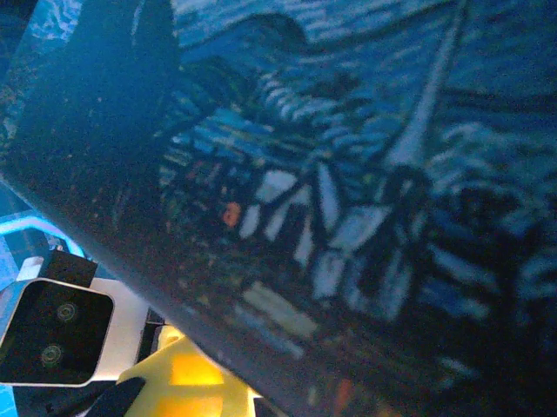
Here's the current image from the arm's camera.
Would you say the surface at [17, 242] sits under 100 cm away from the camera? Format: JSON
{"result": true}
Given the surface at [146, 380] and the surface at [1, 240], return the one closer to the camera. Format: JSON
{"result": "surface at [146, 380]"}
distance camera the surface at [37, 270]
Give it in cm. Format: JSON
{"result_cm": 15.4}
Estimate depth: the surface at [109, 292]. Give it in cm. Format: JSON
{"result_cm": 17.0}
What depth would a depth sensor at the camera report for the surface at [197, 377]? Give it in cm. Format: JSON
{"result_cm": 6.3}
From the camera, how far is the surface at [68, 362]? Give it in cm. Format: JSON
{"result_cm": 15.0}
